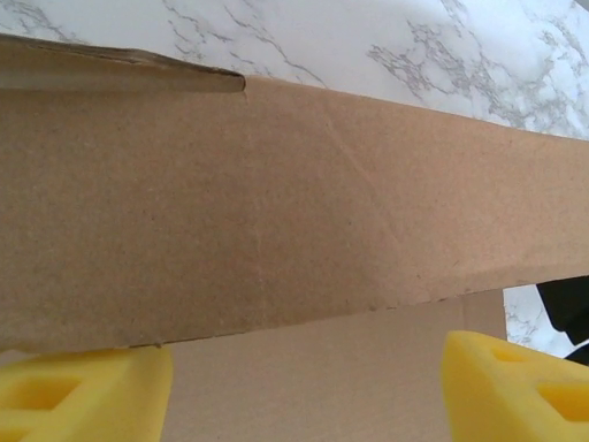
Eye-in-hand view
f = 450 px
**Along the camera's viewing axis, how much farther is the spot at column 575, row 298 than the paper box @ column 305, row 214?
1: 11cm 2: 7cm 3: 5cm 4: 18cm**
4

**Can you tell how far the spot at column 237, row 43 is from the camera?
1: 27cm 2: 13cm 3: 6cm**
1

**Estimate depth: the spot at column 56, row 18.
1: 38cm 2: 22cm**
2

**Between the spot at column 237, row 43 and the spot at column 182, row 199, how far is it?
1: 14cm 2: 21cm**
2

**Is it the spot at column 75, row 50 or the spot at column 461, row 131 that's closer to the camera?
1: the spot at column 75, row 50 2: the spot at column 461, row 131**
1

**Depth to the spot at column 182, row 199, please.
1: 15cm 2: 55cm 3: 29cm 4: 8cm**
4

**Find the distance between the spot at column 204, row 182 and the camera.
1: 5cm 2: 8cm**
2

